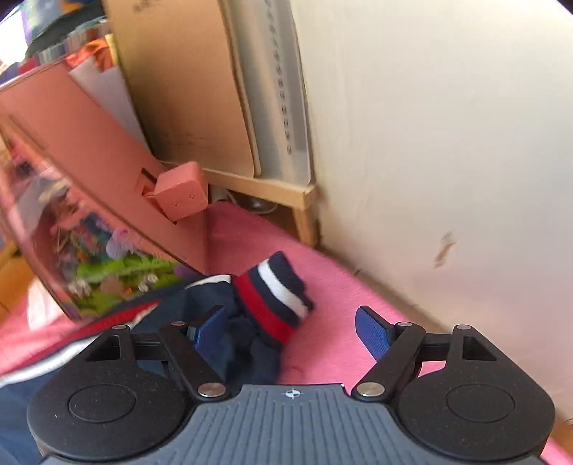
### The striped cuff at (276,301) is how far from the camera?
Approximately 170 millimetres

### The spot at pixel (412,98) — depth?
Approximately 92 millimetres

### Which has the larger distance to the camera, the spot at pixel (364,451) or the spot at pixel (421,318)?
The spot at pixel (421,318)

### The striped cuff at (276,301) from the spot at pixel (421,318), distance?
Approximately 103 millimetres

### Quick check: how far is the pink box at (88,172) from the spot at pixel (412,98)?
Approximately 188 millimetres

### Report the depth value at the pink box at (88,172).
Approximately 141 millimetres

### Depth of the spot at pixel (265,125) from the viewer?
Approximately 168 millimetres

